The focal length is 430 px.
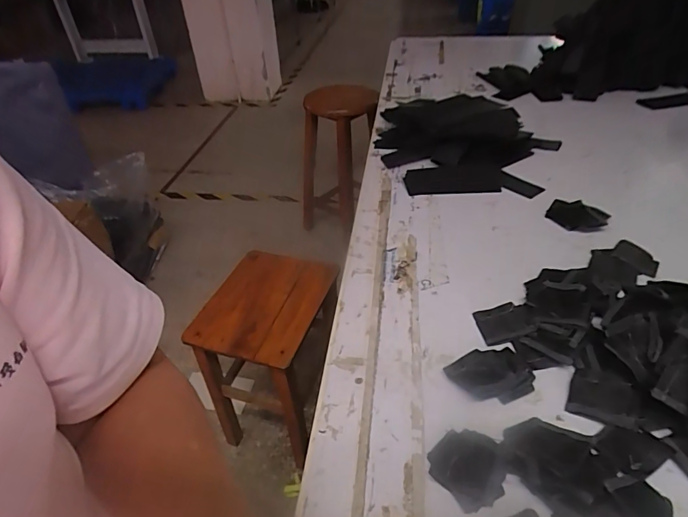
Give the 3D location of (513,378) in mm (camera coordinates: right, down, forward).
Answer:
(161, 114, 413)

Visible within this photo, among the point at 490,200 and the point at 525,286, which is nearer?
the point at 525,286

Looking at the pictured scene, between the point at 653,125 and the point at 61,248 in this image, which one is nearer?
the point at 61,248

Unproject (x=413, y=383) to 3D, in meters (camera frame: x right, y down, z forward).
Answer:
(0.069, 0.124, 0.429)

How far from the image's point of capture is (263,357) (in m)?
0.84

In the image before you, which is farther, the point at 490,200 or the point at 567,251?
the point at 490,200

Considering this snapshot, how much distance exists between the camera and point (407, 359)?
1.475ft

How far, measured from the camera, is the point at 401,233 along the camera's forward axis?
0.64 m

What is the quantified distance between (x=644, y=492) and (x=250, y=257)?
3.031 ft

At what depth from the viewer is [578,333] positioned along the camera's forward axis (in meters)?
0.43

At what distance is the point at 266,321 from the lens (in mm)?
926

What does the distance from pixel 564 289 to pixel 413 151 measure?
16.53 inches

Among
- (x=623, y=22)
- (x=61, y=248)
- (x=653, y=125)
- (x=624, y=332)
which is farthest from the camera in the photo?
(x=623, y=22)

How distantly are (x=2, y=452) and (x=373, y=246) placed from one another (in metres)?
0.49

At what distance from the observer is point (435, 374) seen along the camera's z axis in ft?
1.42

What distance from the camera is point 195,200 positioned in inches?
100.12

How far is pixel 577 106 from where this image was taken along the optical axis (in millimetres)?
1026

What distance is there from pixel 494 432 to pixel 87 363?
321 millimetres

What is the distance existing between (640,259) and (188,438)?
57.0 centimetres

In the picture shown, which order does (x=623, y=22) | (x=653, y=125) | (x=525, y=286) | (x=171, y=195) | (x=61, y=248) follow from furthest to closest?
(x=171, y=195)
(x=623, y=22)
(x=653, y=125)
(x=525, y=286)
(x=61, y=248)

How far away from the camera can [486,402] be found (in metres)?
0.40

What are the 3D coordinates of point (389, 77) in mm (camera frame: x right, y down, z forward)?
(139, -553, 1327)

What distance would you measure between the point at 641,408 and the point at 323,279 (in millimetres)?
704
